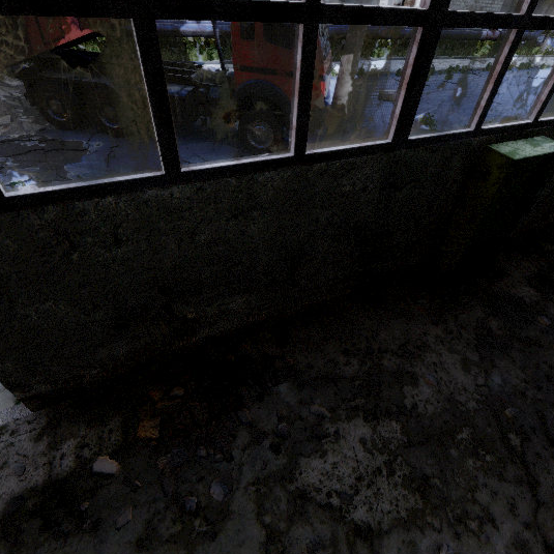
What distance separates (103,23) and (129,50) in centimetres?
1201

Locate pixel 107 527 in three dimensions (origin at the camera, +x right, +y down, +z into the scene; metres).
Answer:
(-1.69, 2.52, 3.30)

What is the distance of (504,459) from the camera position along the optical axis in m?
3.83

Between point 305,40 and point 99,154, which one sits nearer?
point 305,40

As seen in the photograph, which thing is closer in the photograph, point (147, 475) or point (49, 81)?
point (147, 475)

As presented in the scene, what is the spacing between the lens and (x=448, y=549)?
314 centimetres

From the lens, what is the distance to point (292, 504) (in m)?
3.45

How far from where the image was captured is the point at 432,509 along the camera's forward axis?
11.2 ft

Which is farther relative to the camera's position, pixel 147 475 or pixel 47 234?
pixel 147 475

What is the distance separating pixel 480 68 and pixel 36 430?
28423 mm

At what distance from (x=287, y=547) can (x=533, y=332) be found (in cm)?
510

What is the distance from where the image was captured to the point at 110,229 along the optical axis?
3119 mm

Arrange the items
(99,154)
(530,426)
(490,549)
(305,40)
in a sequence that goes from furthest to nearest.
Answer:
(99,154) > (530,426) > (490,549) > (305,40)

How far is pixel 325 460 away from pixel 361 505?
0.59 metres

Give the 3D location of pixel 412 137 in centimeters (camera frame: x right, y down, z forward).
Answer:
(168, -171, 408)

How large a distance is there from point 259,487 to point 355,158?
3.85 metres

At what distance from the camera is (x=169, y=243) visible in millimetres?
3475

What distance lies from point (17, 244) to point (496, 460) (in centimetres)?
554

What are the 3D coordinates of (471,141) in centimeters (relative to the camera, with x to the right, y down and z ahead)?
(267, -184, 448)

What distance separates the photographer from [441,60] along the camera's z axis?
912 inches

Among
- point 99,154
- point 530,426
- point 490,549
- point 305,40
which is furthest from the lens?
point 99,154

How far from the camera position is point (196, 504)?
345 centimetres

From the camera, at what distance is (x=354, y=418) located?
4.17 metres
